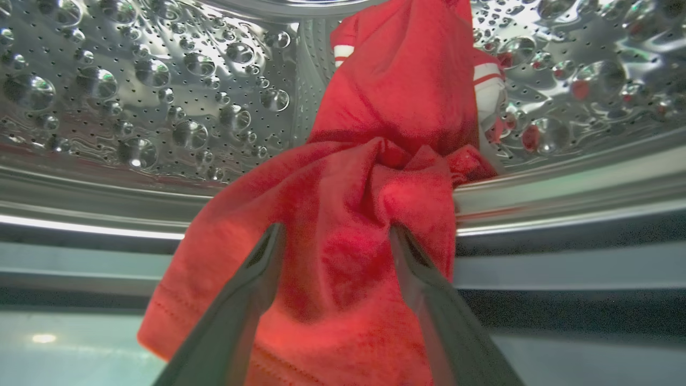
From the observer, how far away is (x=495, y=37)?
0.223 m

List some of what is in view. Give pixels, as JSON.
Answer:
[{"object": "perforated steel drum", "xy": [160, 106]}]

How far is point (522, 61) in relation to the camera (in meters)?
0.214

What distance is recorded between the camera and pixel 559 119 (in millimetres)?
195

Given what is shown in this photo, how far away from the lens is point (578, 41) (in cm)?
18.4

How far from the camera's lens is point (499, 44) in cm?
22.2
